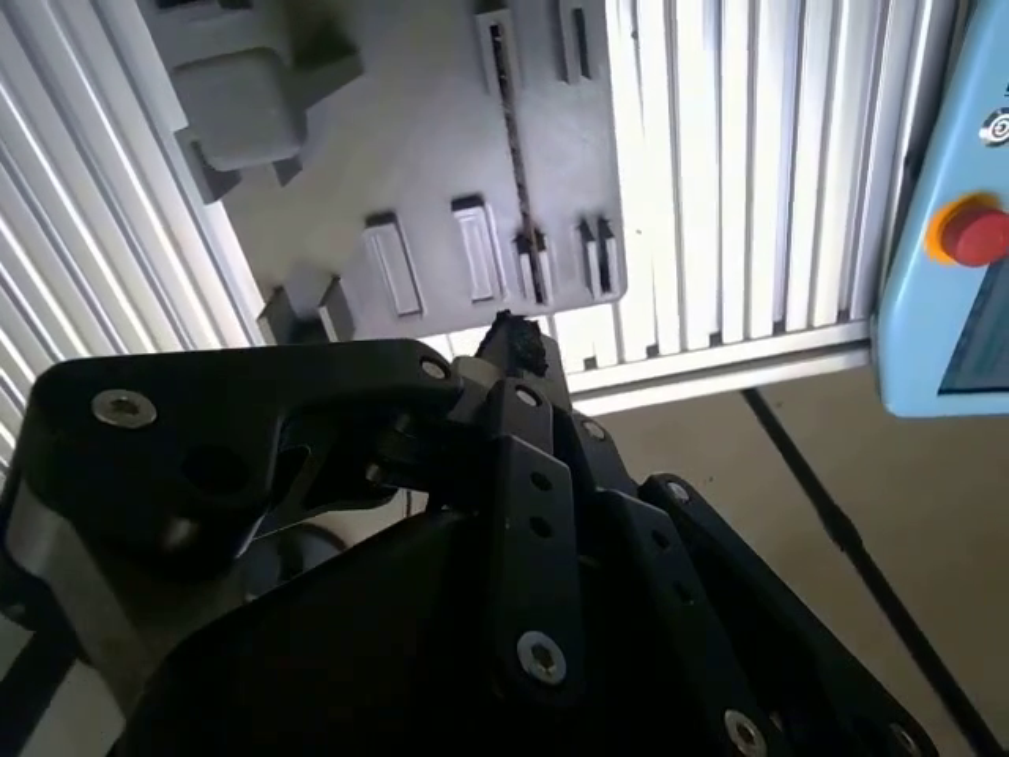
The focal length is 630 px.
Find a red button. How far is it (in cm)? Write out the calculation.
Pixel: (975, 235)
Endpoints: (975, 204), (975, 265)
Size in pixels = 265 - 204 = 61 px
Physical size ≈ 3.0 cm
Distance = focal length · physical size / size in pixels = 630 · 3.0 / 61 = 31.0 cm
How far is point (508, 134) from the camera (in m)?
0.31
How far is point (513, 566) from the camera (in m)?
0.07
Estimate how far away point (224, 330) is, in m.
0.37
